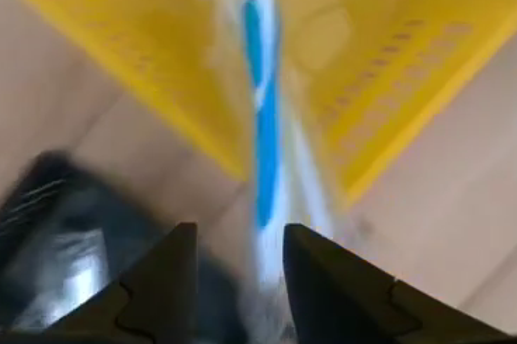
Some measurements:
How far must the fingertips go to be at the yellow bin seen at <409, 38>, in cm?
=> 11.6
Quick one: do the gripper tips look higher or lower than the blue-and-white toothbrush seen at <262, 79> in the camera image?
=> lower
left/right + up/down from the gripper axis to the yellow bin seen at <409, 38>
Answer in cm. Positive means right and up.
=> 6.9, 4.3
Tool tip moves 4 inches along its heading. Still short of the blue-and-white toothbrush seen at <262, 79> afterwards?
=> no
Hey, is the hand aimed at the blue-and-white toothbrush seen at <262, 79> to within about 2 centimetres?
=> no
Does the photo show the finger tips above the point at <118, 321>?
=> yes
